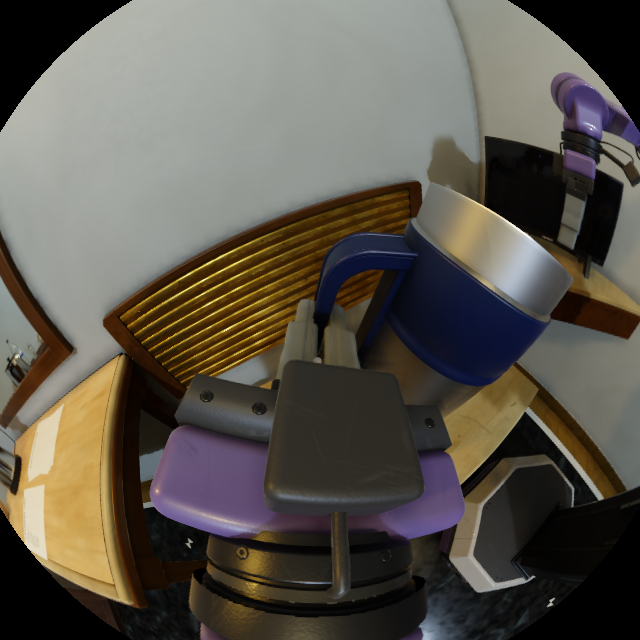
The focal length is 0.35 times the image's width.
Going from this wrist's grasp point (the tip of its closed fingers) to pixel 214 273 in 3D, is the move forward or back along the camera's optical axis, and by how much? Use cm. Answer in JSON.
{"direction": "forward", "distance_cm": 26.0}

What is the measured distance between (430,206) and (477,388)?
0.352ft

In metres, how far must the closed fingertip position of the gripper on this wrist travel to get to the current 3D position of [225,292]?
0.365

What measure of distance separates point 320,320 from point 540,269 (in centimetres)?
11.8

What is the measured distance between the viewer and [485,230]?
67 mm

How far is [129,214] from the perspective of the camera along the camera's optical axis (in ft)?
0.914

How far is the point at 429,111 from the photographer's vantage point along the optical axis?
385 millimetres

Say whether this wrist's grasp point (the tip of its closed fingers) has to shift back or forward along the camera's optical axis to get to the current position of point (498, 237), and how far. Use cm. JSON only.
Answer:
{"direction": "back", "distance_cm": 9.5}

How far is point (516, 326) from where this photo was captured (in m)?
0.072

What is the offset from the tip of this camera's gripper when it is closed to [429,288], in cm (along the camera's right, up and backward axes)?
(5.2, 1.4, 6.4)

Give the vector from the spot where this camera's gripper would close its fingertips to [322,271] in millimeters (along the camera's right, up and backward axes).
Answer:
(3, 29, 24)

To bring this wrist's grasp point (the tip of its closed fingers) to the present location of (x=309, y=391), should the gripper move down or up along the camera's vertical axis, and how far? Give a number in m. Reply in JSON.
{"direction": "down", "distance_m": 0.017}

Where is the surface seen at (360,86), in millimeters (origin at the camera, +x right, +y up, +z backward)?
(92, 531, -302)

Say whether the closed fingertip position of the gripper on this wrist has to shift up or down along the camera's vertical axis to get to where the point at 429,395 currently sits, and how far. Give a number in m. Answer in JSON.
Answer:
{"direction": "down", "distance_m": 0.046}

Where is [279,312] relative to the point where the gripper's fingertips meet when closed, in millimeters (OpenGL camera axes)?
(-99, 18, -389)

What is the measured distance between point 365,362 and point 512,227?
12.4 centimetres

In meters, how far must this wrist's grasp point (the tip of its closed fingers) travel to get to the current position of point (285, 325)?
0.432

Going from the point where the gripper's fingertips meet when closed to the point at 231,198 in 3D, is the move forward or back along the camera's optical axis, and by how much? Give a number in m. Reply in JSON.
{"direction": "forward", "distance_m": 0.207}

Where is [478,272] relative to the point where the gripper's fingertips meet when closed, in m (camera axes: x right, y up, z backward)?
(0.067, 0.019, 0.083)

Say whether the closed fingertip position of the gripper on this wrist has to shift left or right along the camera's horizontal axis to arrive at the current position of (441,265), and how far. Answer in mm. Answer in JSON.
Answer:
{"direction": "right", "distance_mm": 54}
